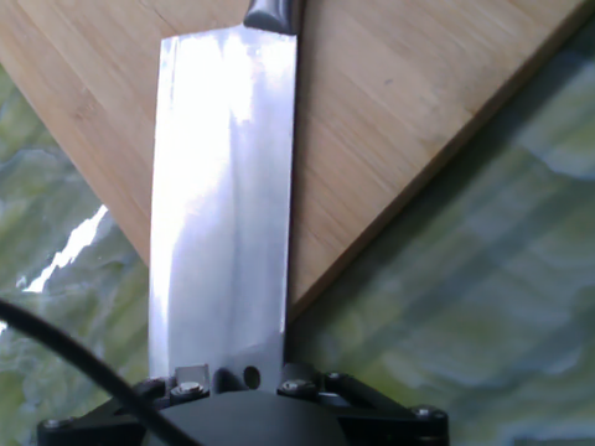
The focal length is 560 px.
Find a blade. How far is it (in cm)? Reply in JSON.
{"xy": [228, 67], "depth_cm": 26.6}
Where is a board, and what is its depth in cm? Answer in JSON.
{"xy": [415, 63], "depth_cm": 23.2}
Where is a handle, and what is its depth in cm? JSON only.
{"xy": [280, 22], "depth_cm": 25.2}
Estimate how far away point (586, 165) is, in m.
0.213
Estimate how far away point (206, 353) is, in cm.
23.9
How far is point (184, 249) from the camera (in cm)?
27.3
